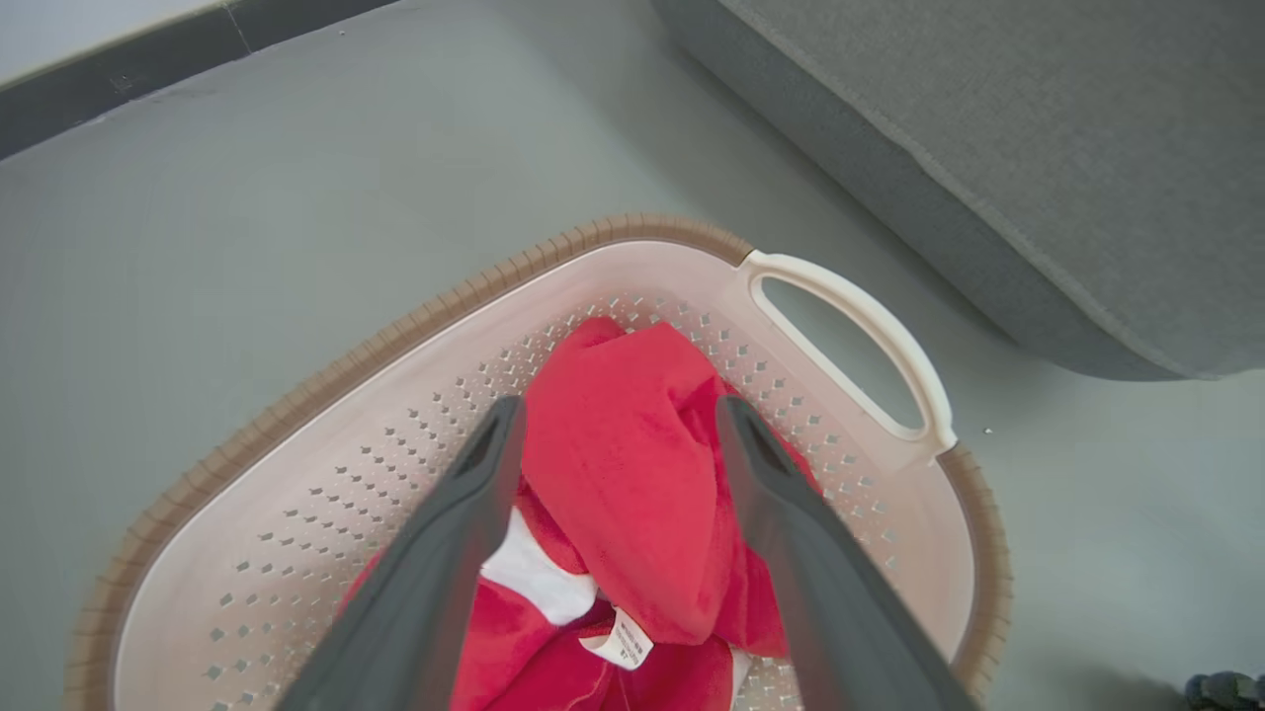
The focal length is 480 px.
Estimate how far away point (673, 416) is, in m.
0.207
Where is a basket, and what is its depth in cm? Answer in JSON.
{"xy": [243, 554], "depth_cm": 18.7}
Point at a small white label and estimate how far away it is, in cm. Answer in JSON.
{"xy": [626, 645], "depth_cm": 21.5}
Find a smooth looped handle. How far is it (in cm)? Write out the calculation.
Pixel: (779, 268)
Opposite edges: (763, 252), (954, 435)
Size in pixels = sqrt((954 - 763)**2 + (435 - 252)**2) = 265 px
Actual size ~ 11.2 cm
Depth = focal length * actual size / size in pixels = 480 * 11.2 / 265 = 20.3 cm
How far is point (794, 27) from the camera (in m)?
0.335
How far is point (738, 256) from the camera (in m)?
0.220
